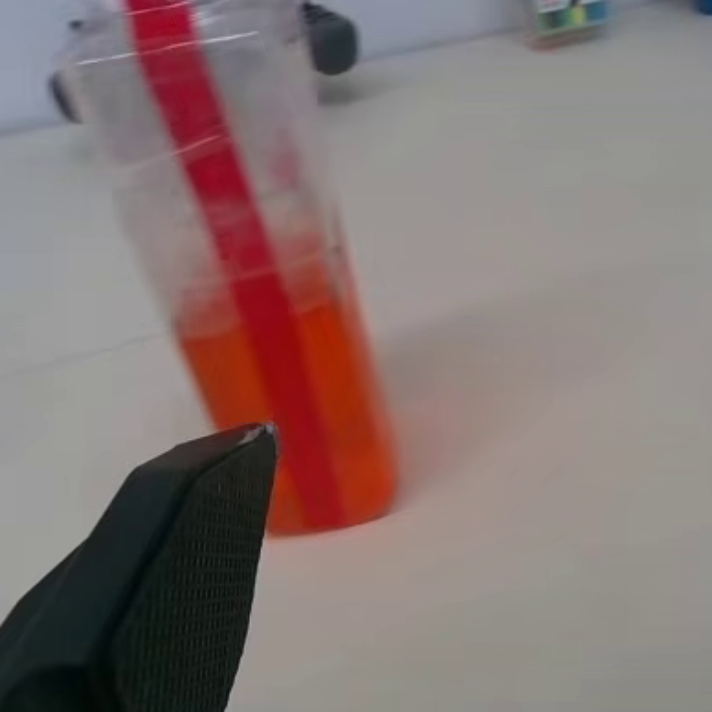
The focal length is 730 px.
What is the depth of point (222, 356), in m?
0.18
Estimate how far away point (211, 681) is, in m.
0.07
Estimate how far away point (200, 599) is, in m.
0.07
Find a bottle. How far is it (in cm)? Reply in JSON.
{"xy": [189, 74], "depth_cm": 14.7}
